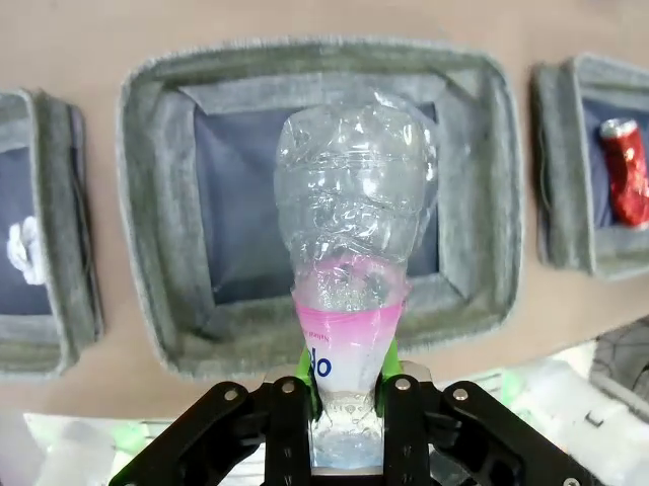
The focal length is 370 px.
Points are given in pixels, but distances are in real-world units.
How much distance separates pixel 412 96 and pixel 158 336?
10.95 inches

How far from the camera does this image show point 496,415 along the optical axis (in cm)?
8.8

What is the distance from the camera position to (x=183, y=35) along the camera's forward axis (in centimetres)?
26.3

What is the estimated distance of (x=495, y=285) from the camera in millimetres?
293

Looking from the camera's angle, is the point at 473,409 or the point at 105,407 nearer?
the point at 473,409

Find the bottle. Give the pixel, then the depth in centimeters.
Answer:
(355, 203), 10.5 centimeters

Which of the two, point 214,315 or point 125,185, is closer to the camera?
point 125,185

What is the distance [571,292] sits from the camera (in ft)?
1.238

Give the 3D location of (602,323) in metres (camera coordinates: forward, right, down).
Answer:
(0.401, 0.379, 0.104)

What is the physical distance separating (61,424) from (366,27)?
689mm

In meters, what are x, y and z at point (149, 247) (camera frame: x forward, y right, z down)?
(0.237, -0.125, -0.001)

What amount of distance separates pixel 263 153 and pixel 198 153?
53 mm

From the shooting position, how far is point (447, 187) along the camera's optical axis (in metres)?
0.316

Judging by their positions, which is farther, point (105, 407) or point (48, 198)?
point (105, 407)

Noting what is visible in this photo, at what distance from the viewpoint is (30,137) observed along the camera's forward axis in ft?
0.597

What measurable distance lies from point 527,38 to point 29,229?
524mm

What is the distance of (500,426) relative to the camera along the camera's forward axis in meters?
0.083

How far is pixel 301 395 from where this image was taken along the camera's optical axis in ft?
0.351
